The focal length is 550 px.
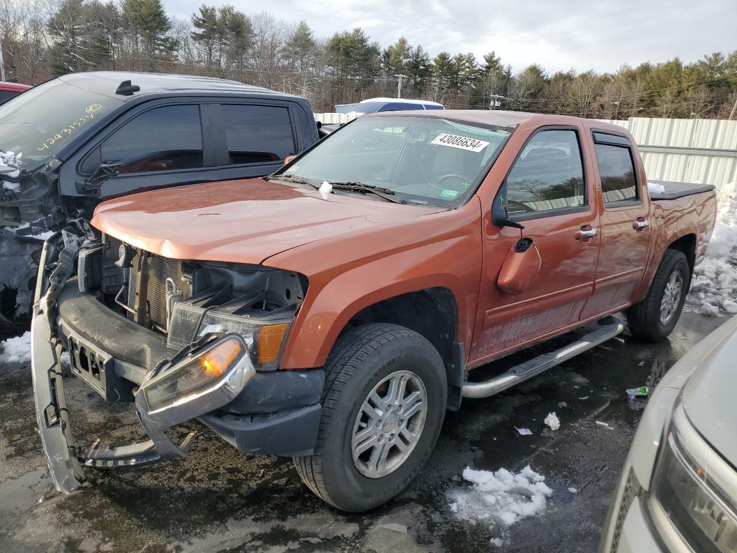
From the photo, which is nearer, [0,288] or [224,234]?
[224,234]

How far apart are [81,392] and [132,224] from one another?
163 centimetres

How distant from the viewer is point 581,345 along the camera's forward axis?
378cm

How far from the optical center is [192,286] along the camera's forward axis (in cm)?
238

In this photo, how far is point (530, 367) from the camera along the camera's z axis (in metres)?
3.30

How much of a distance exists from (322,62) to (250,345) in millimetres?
59941

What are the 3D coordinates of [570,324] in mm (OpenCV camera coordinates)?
(1387, 331, 3799)

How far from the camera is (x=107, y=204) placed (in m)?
3.05

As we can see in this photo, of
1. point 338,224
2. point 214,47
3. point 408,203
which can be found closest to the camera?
point 338,224

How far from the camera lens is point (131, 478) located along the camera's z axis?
275cm

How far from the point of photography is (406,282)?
2.47m

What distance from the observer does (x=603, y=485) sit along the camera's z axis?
293 centimetres

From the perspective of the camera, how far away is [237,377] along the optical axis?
1997mm

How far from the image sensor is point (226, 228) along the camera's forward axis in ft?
7.79

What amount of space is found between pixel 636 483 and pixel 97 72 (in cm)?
568

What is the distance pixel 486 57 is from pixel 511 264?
69.7 m

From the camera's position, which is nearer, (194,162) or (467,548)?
(467,548)

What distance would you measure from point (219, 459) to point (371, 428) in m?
0.99

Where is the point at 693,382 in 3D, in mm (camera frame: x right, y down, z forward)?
(947, 310, 1610)

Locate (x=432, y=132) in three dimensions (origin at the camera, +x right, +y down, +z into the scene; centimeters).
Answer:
(40, -91, 347)

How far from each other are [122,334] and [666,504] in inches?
88.2

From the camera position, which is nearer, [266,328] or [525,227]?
[266,328]

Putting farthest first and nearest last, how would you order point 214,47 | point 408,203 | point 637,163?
1. point 214,47
2. point 637,163
3. point 408,203
